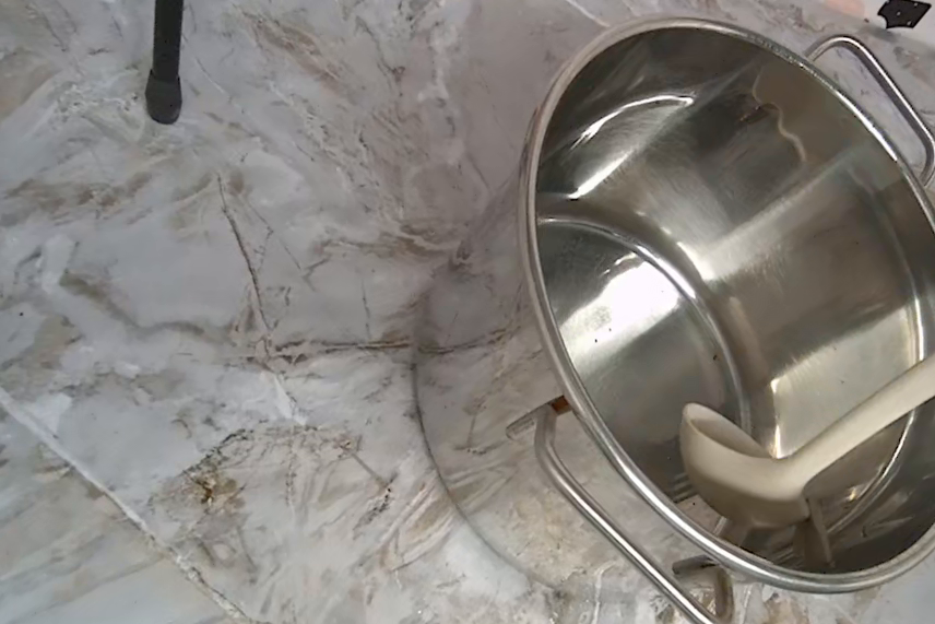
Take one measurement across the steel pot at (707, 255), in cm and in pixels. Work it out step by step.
True size ≈ 27.3 cm
Edges: (672, 602), (740, 29)
Apparent size = √((740 - 672)² + (602 - 29)²) = 577 px
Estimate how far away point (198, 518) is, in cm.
36.1
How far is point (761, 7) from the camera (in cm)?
68.3
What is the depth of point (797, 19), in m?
0.699
